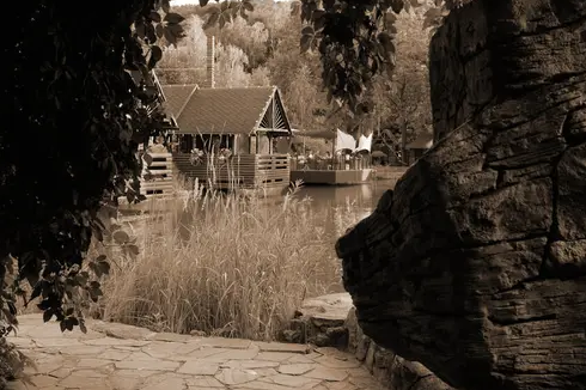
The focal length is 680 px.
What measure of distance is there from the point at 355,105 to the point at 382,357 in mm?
2197

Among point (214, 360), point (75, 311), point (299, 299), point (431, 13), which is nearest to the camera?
point (431, 13)

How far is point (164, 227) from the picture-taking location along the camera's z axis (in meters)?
7.33

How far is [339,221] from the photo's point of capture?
10253 millimetres

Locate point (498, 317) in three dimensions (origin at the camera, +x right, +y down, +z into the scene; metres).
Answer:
(0.43, 0.26, 1.43)

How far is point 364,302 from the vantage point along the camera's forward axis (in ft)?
5.82

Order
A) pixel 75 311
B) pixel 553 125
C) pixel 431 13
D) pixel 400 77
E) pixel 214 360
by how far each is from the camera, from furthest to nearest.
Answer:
1. pixel 400 77
2. pixel 214 360
3. pixel 75 311
4. pixel 431 13
5. pixel 553 125

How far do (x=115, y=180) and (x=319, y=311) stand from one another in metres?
3.35

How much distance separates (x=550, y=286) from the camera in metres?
1.41

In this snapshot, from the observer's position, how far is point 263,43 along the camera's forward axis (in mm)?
60732

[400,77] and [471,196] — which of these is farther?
[400,77]

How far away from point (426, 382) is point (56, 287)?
2.03m

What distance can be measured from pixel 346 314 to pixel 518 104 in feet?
15.1

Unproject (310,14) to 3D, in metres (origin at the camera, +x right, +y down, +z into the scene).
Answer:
(0.08, -0.84, 3.17)

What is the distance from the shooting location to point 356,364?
517cm

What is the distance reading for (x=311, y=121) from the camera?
49.6 metres

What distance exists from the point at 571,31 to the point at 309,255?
5554 mm

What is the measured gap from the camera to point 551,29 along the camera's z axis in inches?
58.3

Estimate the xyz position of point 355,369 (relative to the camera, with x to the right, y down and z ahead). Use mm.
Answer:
(465, 1286, 5046)

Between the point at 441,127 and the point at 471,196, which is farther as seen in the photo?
the point at 441,127

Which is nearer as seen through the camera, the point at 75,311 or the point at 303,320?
the point at 75,311

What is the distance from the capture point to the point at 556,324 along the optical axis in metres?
1.41

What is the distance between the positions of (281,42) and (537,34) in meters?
53.4
